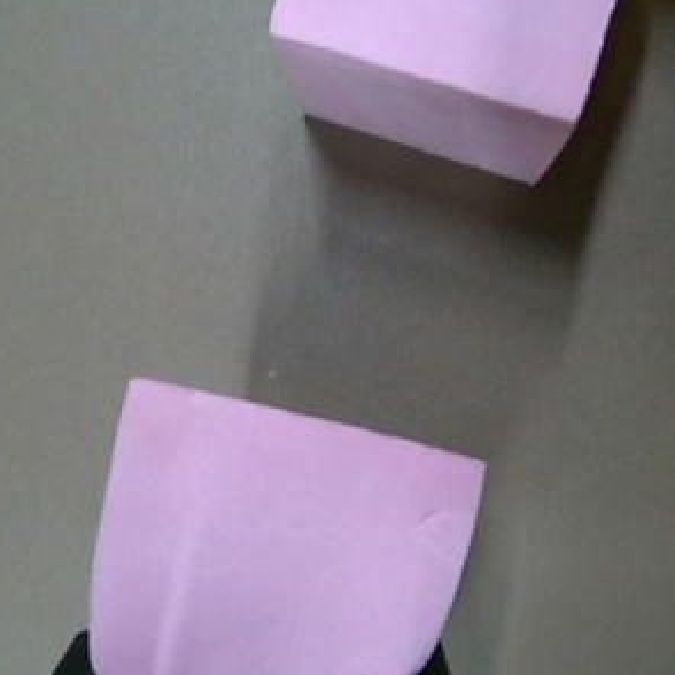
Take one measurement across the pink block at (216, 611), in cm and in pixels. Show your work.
True span ≈ 5.5 cm
Opposite edges: (91, 585), (426, 656)
Apparent span = √((426 - 91)² + (656 - 585)²) = 342 px
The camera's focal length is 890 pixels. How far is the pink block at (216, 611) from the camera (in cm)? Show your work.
Depth = focal length × true span / apparent span = 890 × 5.5 / 342 = 14.3 cm
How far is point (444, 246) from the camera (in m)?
0.225
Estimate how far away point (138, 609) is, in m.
0.143
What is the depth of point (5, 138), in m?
0.240
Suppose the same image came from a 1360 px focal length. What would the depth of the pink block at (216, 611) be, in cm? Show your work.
Depth = focal length × true span / apparent span = 1360 × 5.5 / 342 = 21.9 cm
